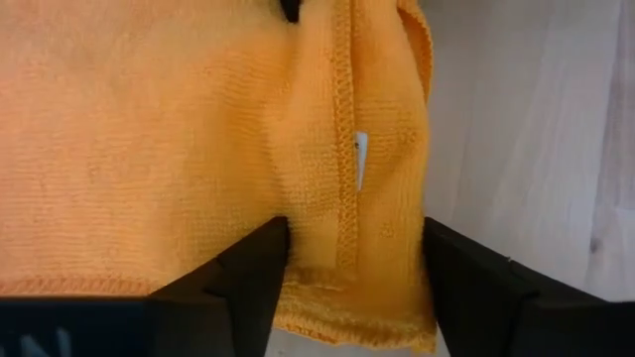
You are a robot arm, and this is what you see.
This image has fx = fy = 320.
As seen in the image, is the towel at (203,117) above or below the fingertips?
above
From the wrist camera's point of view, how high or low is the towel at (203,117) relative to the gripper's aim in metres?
0.040 up
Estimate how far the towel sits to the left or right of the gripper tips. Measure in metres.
0.047 left
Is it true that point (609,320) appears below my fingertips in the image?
yes
